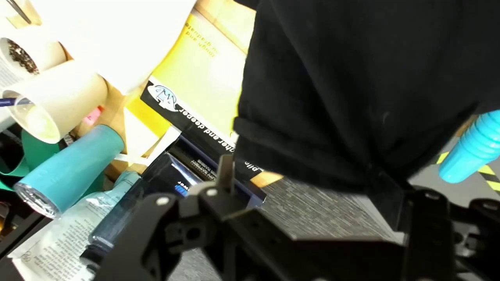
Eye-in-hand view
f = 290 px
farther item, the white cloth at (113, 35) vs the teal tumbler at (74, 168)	teal tumbler
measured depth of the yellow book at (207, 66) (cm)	38.1
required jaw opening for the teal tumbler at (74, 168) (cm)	8.3
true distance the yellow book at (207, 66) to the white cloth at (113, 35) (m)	0.120
